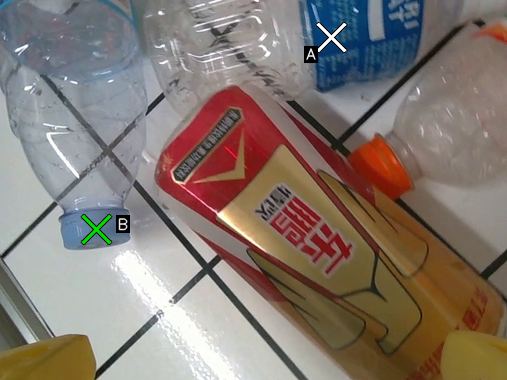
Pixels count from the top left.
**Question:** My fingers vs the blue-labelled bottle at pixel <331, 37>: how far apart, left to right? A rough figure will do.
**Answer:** Taken left-right from the claw, the blue-labelled bottle at pixel <331, 37> is located 3cm to the right.

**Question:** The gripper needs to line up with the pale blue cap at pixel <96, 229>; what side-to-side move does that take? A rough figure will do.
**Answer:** Relative to the jaws, the side-to-side position of the pale blue cap at pixel <96, 229> is 8cm to the left.

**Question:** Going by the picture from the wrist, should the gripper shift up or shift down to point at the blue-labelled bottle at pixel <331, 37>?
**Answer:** To point straight at the blue-labelled bottle at pixel <331, 37>, the robot's hand shifts in its camera picture up.

